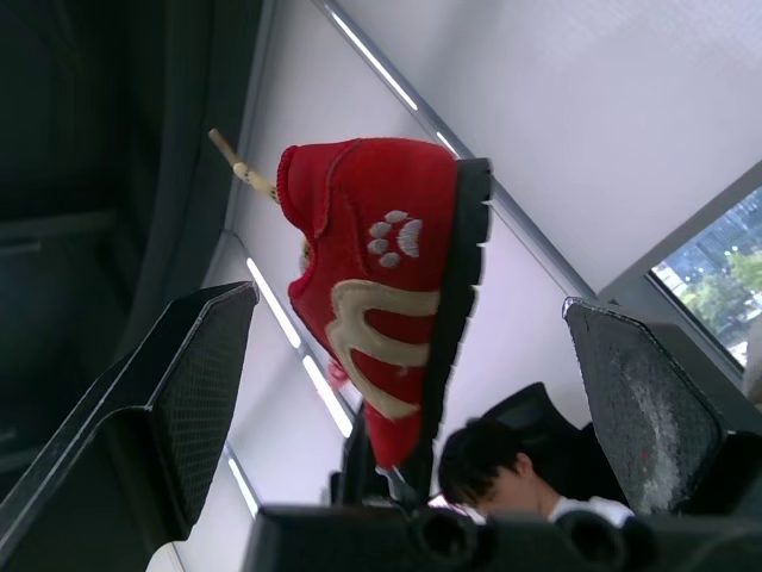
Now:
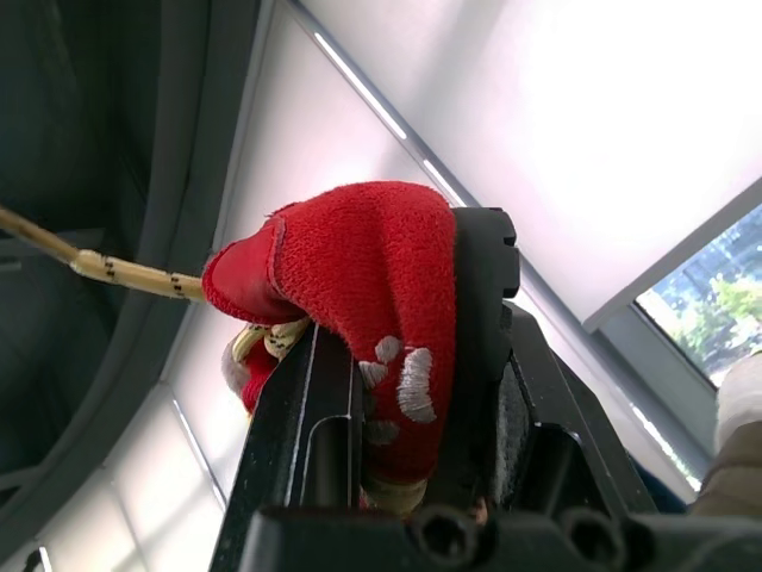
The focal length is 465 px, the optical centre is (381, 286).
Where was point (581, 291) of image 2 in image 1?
[595, 263]
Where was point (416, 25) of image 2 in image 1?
out of view
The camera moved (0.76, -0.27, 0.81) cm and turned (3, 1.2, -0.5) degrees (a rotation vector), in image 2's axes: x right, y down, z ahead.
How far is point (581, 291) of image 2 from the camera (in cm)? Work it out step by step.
Same point in image 1: (595, 263)
Lens distortion: small
Corrected for the turn = (595, 263) rotated by (-3, -1.2, 0.5) degrees = (583, 289)
Shift in x = 583 - 581 = 2 px, too small to triangulate
Estimated depth ≈ 98.7 cm
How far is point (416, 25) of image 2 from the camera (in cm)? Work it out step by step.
Same point in image 1: out of view, so can't triangulate
Estimated depth ≈ 109.4 cm
